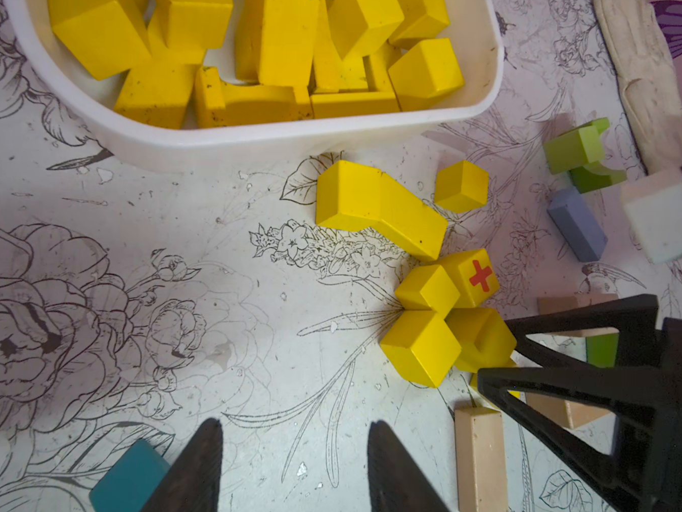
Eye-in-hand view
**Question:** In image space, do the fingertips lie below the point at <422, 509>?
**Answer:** No.

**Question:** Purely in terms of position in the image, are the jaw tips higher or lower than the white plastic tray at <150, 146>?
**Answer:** In the image, the jaw tips appear lower than the white plastic tray at <150, 146>.

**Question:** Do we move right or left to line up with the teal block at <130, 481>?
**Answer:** Pretty sure it's left.

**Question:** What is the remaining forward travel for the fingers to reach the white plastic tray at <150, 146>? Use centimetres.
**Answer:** Something like 6.0 cm.

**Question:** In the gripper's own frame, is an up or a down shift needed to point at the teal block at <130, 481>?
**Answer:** In gripper coordinates, pointing straight at the teal block at <130, 481> requires the gripper to move down.

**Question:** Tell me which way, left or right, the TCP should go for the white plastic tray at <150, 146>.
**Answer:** Left, I think.

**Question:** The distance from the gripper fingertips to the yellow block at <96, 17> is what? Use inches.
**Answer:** Around 6.6 in, I'd say.

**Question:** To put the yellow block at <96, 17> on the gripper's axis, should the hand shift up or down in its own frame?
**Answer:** To aim directly at the yellow block at <96, 17>, the end effector must shift, in its own frame, up.

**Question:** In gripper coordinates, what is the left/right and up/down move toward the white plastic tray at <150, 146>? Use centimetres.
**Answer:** The in-plane displacement from the gripper axis to the white plastic tray at <150, 146> amounts to 5.2 cm to the left and 6.3 cm up.

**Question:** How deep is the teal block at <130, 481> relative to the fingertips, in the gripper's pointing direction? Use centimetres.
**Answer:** Roughly 2.8 cm ahead of the tips.

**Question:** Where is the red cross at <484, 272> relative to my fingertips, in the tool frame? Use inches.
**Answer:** In the end effector's own frame, reaching the red cross at <484, 272> takes a move of 4.9 in to the right, 1.1 in down and 5.2 in forward.

